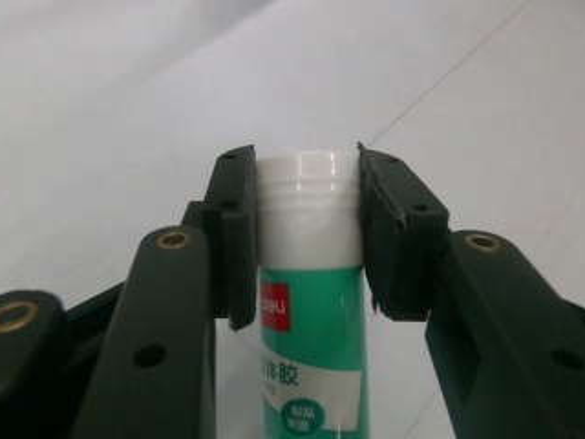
As the crow flies, the spot at [446, 421] to the green-bodied plastic glue stick near [313, 302] is 0.10 m.
The distance between the lens and the green-bodied plastic glue stick near [313, 302] is 0.10 m.
The photo places the spot at [446, 421] at a depth of 0.15 m.
From the viewpoint of this photo, the spot at [529, 211] is 0.20 m away.
The spot at [159, 264] sits 0.07 m from the camera.
Along the camera's viewing axis, the spot at [105, 79] is 0.18 m out.
The segment joining the spot at [105, 79] and the spot at [159, 264] has a length of 0.14 m.
